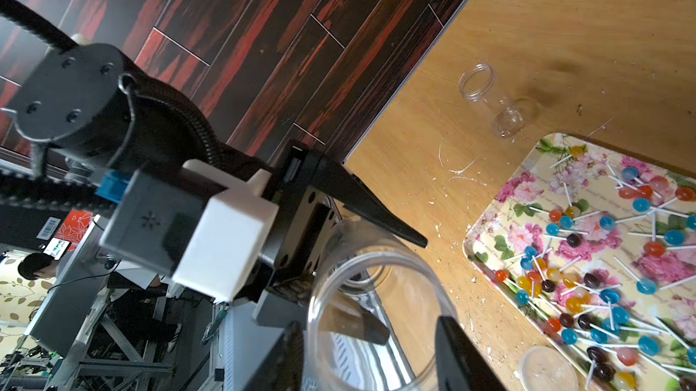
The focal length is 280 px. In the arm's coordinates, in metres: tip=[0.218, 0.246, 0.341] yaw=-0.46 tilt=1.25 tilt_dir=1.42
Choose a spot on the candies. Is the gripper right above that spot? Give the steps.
Candies: at (601, 295)
Spot straight below the gripper: (365, 334)
Gap right in the picture ≈ 0.050 m
Gap up in the picture ≈ 0.075 m
Picture right, in the arm's axes = (cos(yaw), sin(yaw)) = (cos(-0.46), sin(-0.46)) = (0.896, -0.444)
Picture up, in the arm's axes = (-sin(yaw), cos(yaw)) = (0.444, 0.896)
Move = gap right × picture right + gap up × picture up = 0.050 × (0.896, -0.444) + 0.075 × (0.444, 0.896) = (0.078, 0.045) m
Goal = tip + move = (0.218, 0.246) + (0.078, 0.045) = (0.296, 0.291) m
Length of the move = √(0.078² + 0.045²) = 0.090 m
Lined up (within 0.02 m)? 0.090 ≥ 0.02, so no
